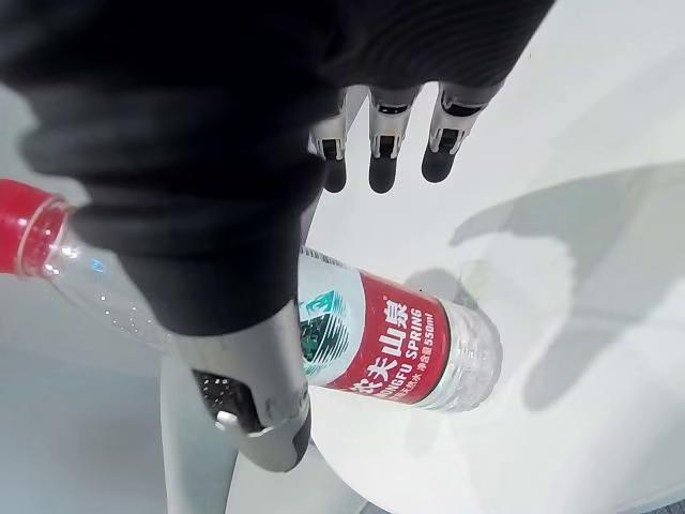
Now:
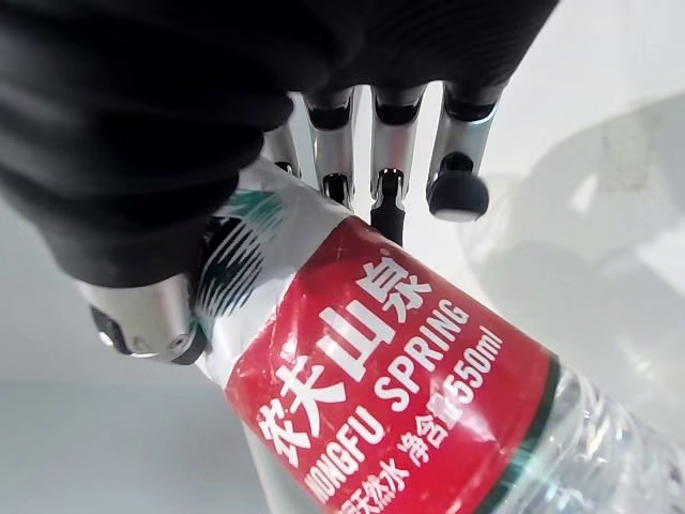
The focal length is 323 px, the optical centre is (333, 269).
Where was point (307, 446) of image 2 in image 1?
moved
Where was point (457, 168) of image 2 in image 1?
moved
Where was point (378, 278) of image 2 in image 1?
moved
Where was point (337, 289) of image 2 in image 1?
moved
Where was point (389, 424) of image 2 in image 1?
moved
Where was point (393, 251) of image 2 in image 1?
on the gripper
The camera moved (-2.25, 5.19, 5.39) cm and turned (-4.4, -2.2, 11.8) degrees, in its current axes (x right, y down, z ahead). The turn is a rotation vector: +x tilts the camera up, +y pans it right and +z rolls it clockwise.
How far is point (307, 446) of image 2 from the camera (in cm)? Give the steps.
In image 1: it moved, so can't triangulate
Depth by eye ≈ 7.2 cm
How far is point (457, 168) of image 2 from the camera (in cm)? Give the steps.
In image 1: it moved, so can't triangulate
Depth by eye ≈ 11.4 cm
